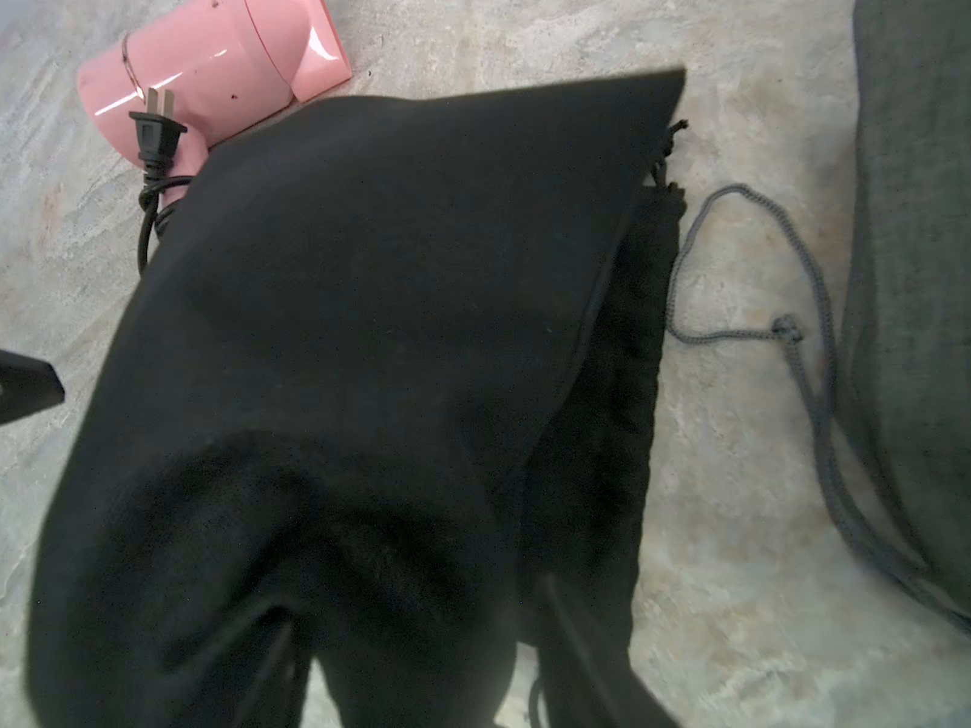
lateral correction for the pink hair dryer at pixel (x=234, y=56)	Left.
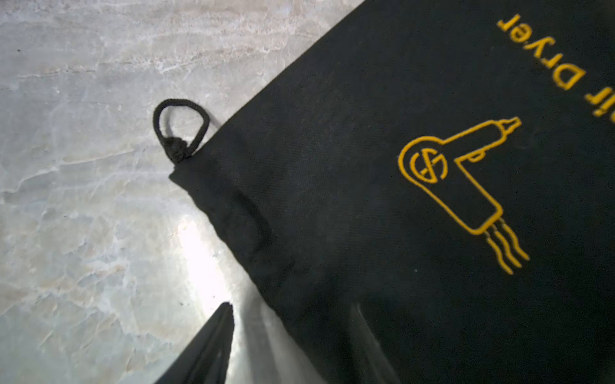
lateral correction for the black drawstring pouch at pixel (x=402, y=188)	Right.
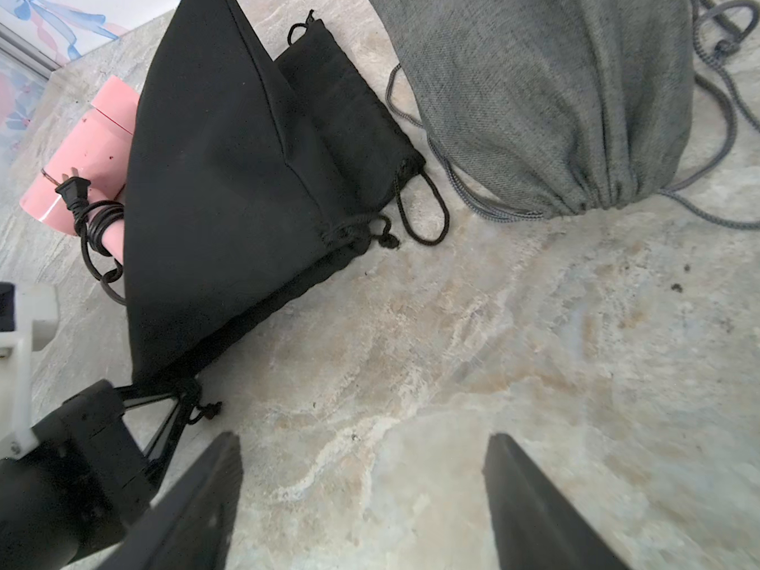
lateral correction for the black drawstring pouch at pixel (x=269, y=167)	Left.
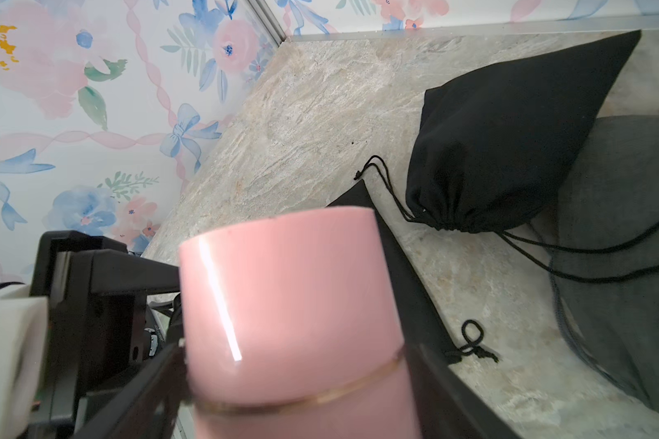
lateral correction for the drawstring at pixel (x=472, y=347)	Right.
